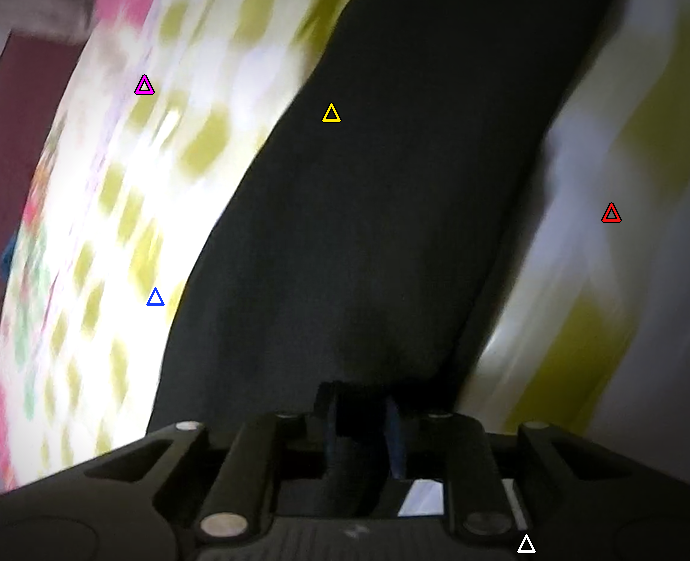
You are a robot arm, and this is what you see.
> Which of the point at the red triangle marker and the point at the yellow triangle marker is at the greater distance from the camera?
the point at the yellow triangle marker
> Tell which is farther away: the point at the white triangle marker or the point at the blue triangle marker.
the point at the blue triangle marker
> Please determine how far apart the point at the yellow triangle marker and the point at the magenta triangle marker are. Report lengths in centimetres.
39.1 centimeters
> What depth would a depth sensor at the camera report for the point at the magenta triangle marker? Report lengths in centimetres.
43.2 centimeters
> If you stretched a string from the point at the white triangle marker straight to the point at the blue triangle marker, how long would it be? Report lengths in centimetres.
30.6 centimeters
